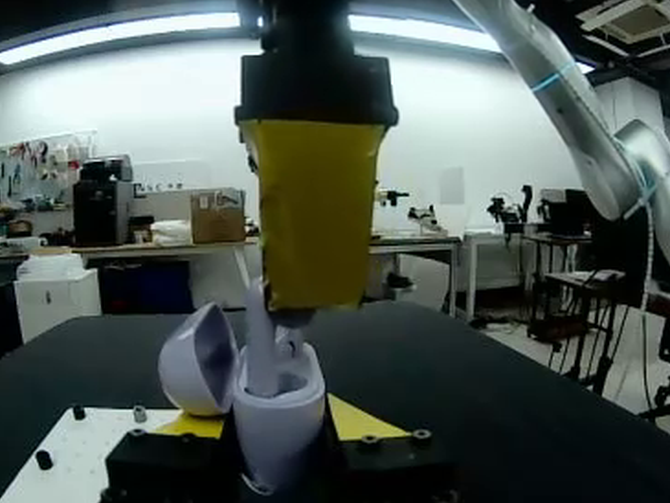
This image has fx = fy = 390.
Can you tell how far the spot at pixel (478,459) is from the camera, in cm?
It's roughly 24.8 cm from the lens.

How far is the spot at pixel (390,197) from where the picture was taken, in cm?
Maybe 272.2 cm.

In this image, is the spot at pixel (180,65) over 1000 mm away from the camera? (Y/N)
Y

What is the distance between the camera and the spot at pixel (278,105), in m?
0.061 m or so.

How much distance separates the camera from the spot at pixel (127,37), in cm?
Around 263.3 cm.

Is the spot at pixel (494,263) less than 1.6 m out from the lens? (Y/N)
N

